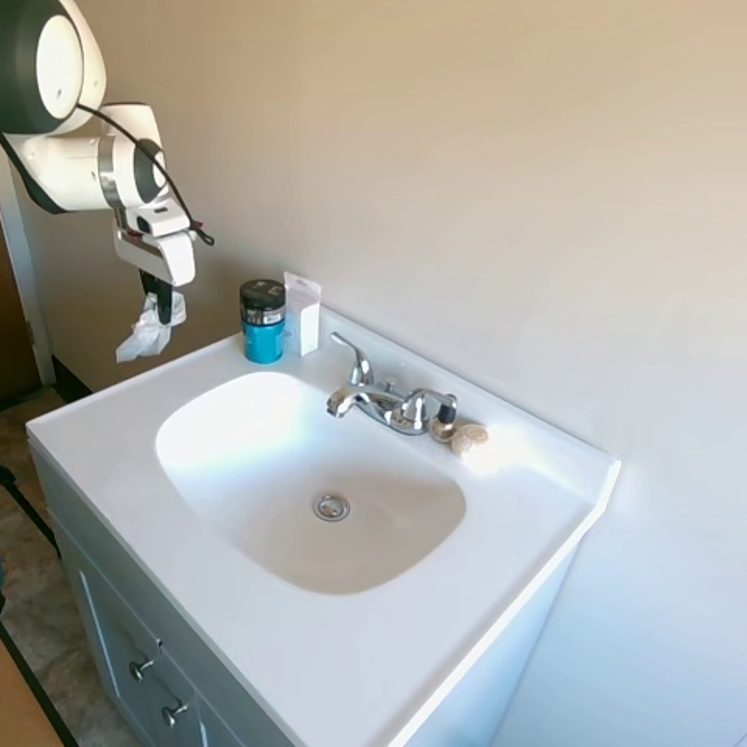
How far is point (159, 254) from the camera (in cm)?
93.3
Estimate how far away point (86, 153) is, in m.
0.794
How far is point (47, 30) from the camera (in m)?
0.415
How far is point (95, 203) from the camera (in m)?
0.819
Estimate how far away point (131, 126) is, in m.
0.830
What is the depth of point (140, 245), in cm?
97.2
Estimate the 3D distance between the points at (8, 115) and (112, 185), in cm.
37.8
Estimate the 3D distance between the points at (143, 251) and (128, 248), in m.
0.057
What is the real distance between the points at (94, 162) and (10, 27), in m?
0.409
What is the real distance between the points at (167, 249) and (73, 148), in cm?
18.1
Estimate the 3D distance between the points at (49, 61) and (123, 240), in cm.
60.6
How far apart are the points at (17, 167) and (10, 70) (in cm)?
37.8
